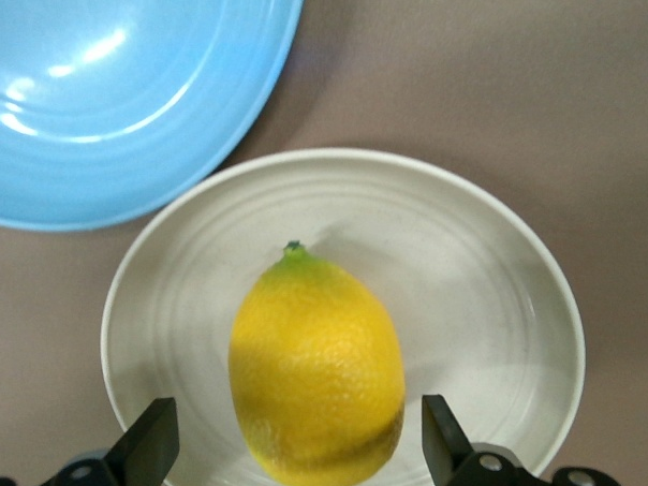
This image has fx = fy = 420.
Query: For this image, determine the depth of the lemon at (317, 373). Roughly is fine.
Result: 13 cm
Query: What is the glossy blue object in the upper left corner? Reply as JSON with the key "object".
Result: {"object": "plate"}
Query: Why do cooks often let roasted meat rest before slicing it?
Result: Resting helps the meat hold on to its juices, so less runs out when it is cut.
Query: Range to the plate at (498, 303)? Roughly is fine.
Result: 17 cm
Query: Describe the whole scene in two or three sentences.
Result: A yellow lemon with a greenish stem end sits on an off-white plate, and part of a shiny blue plate shows in the upper left. Both plates rest on a plain brownish surface. Two dark gripper fingers reach in from the bottom edge on either side of the lemon.
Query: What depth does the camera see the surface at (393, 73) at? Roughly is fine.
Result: 15 cm
